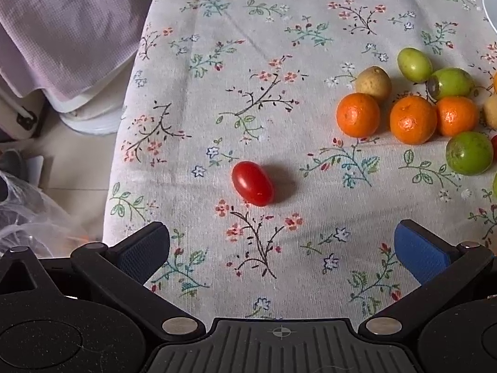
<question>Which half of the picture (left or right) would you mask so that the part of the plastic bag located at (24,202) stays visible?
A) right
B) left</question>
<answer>A</answer>
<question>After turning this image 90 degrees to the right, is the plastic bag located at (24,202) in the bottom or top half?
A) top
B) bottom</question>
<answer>A</answer>
